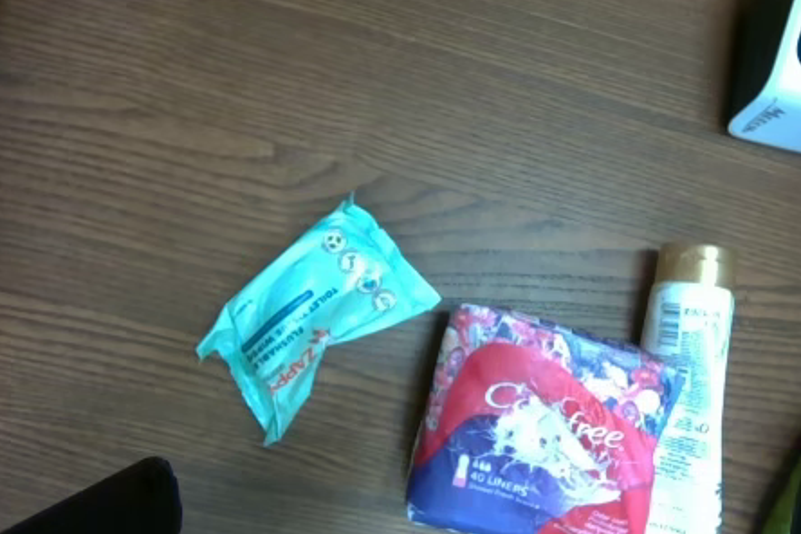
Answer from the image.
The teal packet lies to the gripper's left.
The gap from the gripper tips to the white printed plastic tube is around 27.7 centimetres.
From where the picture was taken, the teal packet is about 33.1 centimetres away.
